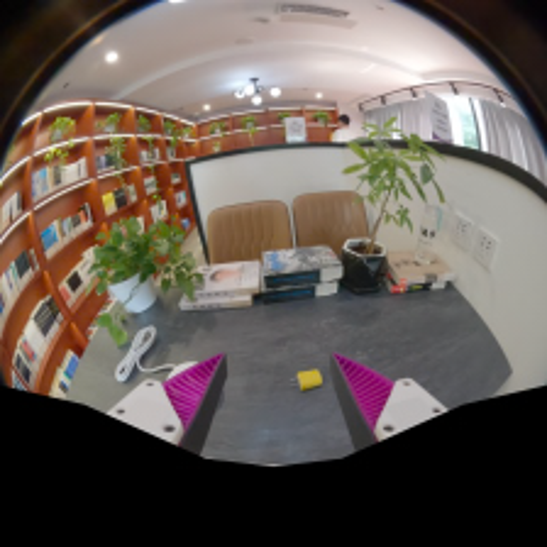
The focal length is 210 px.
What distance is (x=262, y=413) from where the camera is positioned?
0.31m

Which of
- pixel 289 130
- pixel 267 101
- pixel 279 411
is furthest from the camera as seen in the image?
pixel 267 101

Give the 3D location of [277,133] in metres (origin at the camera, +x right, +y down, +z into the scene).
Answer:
(0.069, -3.094, 4.002)

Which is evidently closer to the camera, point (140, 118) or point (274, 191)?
point (274, 191)

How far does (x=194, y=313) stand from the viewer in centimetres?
56.0

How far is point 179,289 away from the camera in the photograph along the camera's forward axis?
674 millimetres

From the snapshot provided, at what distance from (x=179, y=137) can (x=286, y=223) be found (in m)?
3.63

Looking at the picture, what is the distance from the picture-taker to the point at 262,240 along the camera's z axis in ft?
3.36

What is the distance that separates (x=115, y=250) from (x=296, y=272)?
46.3 centimetres

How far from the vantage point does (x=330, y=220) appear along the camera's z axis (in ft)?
3.60

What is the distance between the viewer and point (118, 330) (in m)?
0.46

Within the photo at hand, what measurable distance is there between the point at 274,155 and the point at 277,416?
1.50 metres

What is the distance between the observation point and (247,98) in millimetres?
3131

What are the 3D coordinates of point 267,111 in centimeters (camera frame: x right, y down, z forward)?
(-14.6, -354.6, 368.2)

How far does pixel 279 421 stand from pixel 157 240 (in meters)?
0.53

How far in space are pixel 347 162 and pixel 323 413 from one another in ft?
4.89

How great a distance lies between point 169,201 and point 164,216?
25.9 cm

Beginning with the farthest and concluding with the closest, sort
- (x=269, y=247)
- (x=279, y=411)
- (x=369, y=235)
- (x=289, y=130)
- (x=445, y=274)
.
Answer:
(x=289, y=130), (x=369, y=235), (x=269, y=247), (x=445, y=274), (x=279, y=411)

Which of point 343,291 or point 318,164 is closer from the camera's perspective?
point 343,291

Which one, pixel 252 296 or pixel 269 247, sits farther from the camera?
pixel 269 247

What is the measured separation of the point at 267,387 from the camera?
0.36 m

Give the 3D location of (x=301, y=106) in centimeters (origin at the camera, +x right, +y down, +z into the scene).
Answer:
(60.3, -364.7, 357.4)

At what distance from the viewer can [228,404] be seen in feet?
1.07
